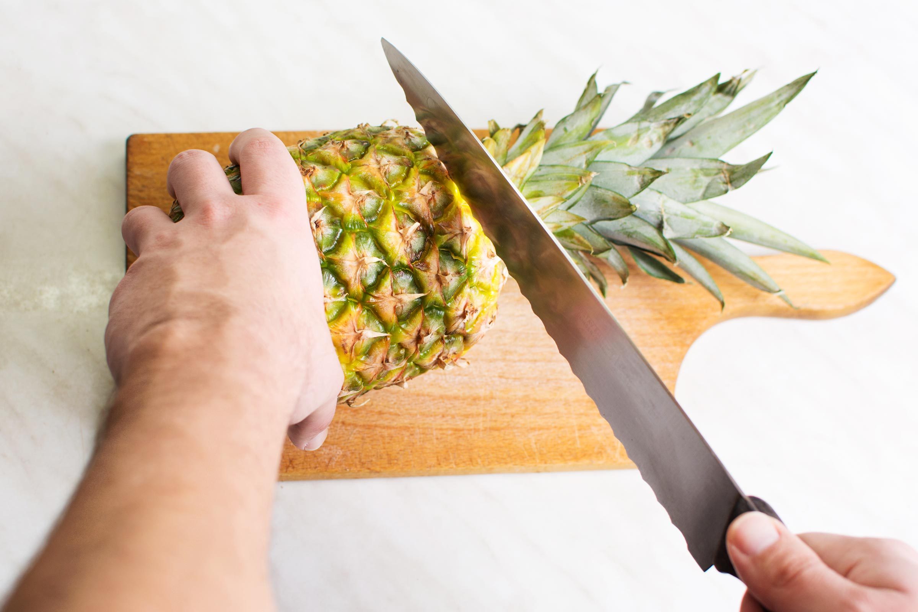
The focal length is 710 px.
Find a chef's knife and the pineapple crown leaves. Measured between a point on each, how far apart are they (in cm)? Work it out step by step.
Chef's knife: at (588, 336), depth: about 27.9 cm
Pineapple crown leaves: at (649, 181), depth: about 29.3 cm
Difference in the image plane: about 7.0 cm
Depth difference = 29.3 - 27.9 = 1.4 cm
Distance = sqrt(difference in the image plane^2 + depth difference^2) = sqrt(7.0^2 + 1.4^2) = 7.1 cm
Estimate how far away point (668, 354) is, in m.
0.384
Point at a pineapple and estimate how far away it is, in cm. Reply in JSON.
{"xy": [575, 191], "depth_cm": 28.8}
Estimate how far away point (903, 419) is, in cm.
41.3
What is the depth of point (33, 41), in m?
0.396
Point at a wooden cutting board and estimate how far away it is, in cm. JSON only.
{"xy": [523, 362], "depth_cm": 37.0}
